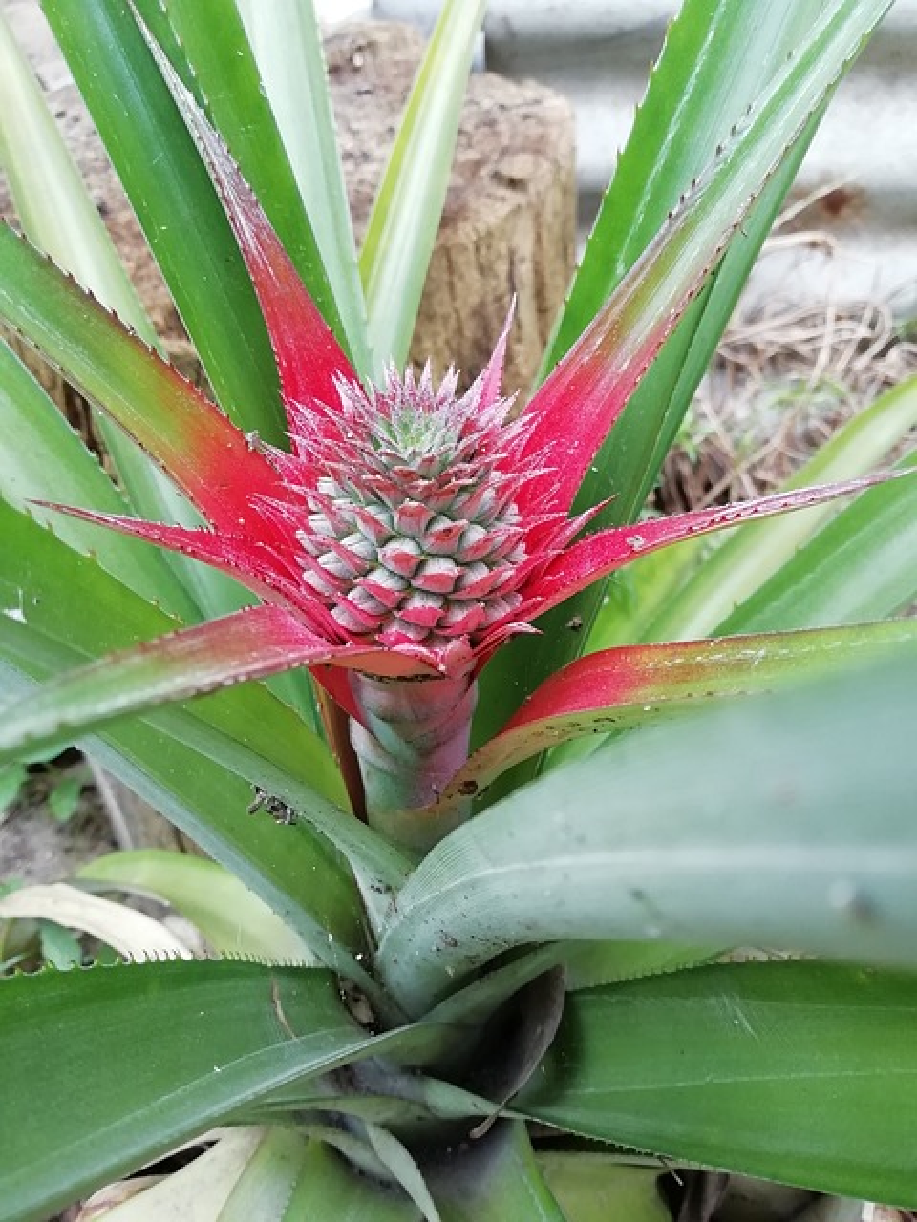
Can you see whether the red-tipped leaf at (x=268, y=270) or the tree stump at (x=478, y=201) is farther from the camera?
the tree stump

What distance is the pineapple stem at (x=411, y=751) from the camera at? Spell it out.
twenty inches

